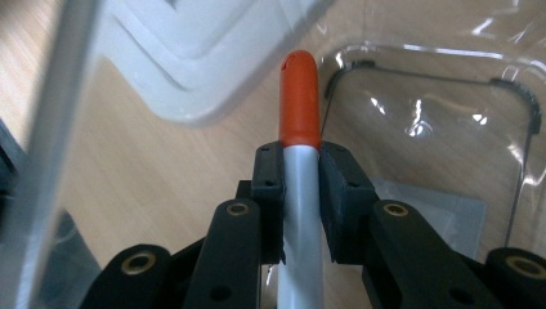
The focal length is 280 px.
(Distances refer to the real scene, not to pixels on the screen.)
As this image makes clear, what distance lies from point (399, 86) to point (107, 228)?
0.690 feet

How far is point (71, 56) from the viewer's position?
0.215m

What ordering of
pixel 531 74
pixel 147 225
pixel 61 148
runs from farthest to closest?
pixel 61 148, pixel 147 225, pixel 531 74

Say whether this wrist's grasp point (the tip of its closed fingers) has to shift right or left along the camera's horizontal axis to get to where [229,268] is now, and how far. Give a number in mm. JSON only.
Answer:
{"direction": "left", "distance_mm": 17}

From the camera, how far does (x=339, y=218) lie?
75 millimetres

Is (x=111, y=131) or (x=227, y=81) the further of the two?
(x=111, y=131)

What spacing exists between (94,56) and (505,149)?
10.59 inches

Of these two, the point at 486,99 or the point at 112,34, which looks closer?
the point at 486,99

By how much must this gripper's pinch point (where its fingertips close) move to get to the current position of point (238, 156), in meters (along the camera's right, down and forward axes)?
(-0.030, -0.005, 0.062)

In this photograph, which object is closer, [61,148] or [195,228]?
[195,228]

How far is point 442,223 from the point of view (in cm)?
14.3

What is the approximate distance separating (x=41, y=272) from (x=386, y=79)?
27.5 cm

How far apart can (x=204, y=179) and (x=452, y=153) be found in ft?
0.468

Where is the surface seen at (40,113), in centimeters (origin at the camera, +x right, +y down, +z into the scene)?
(-18.3, -3.2, 21.9)

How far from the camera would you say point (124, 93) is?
19.9 cm

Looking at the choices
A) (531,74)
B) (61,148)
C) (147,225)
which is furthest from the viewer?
(61,148)

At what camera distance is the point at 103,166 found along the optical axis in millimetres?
200

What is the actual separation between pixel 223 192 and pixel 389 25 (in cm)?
13.8

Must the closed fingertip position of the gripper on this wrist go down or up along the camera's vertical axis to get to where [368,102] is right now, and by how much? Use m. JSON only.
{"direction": "up", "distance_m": 0.035}

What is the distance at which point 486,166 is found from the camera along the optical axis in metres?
0.140

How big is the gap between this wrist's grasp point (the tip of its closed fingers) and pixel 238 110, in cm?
7.8

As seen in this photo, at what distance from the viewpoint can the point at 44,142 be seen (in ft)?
0.709

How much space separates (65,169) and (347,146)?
0.205 m

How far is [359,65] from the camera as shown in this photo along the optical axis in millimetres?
159

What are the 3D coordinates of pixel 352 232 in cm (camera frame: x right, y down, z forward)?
(2.1, 2.1, 7.5)

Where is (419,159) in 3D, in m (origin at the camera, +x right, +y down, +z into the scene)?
(0.078, 0.003, 0.148)

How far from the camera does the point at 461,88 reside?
0.477ft
